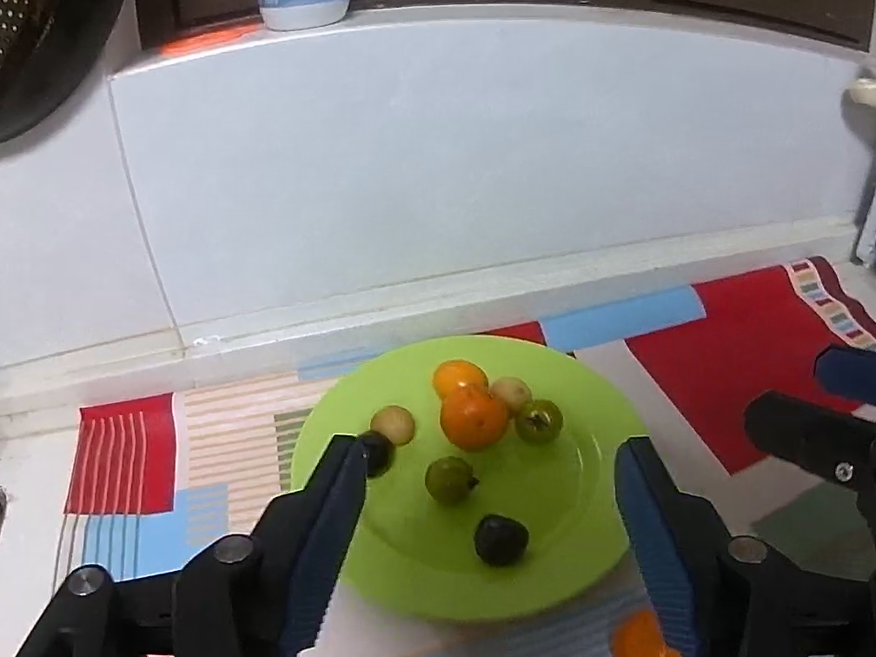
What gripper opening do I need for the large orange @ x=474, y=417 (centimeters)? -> roughly 4 centimeters
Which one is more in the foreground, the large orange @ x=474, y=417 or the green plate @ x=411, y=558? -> the green plate
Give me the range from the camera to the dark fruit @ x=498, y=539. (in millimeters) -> roughly 250 millimeters
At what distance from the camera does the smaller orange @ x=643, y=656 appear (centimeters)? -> roughly 19 centimeters
